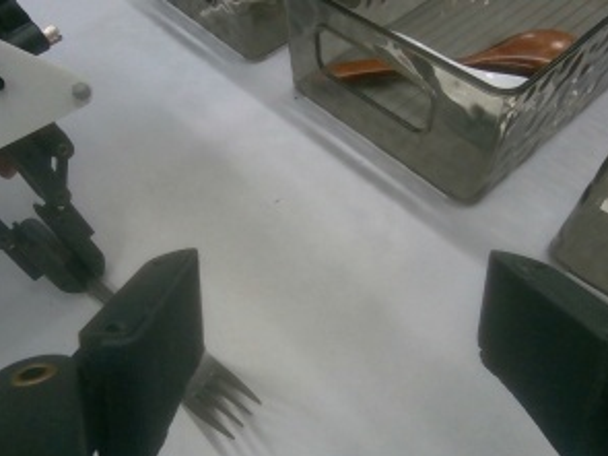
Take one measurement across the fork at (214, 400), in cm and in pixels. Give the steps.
True size ≈ 2.4 cm
Endpoints: (200, 420), (233, 376)
Apparent size = √((233 - 200)² + (420 - 376)²) = 55 px
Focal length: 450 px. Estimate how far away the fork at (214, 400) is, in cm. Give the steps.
Distance from the camera = focal length × true size / apparent size = 450 × 2.4 / 55 = 19.6 cm
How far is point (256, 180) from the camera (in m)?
0.268
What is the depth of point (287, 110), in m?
0.298
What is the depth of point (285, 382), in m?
0.202
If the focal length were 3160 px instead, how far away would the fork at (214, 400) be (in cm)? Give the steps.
Distance from the camera = focal length × true size / apparent size = 3160 × 2.4 / 55 = 137.9 cm
